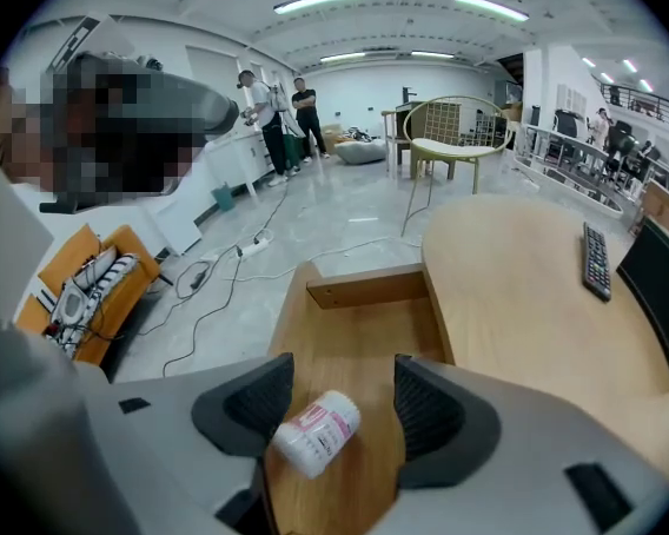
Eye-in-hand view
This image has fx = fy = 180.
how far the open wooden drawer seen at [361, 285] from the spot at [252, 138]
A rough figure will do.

approximately 279 centimeters

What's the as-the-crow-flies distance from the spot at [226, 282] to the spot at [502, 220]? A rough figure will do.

approximately 116 centimeters

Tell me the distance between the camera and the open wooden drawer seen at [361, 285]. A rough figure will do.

approximately 24 centimeters

